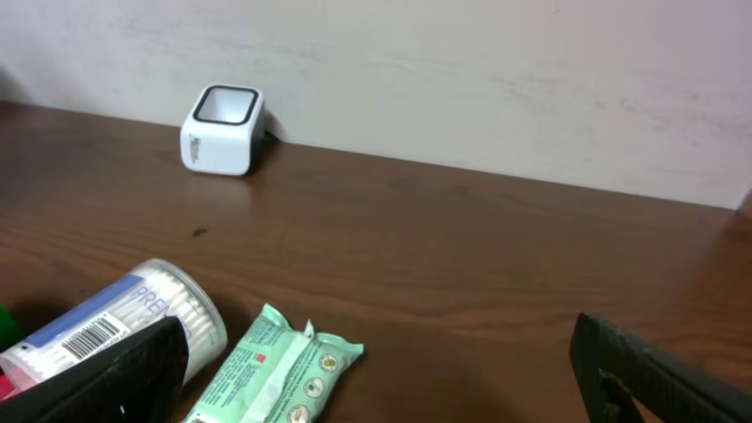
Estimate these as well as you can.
How far left/right, up/down and in/out from the fingertips is the green packet near (283, 368)?
A. right: 5.7 cm, then up: 12.0 cm, then forward: 10.5 cm
B. right: 5.7 cm, then down: 12.0 cm, then forward: 10.5 cm
C. left: 5.7 cm, then up: 12.0 cm, then forward: 10.5 cm
D. left: 5.7 cm, then down: 12.0 cm, then forward: 10.5 cm
D
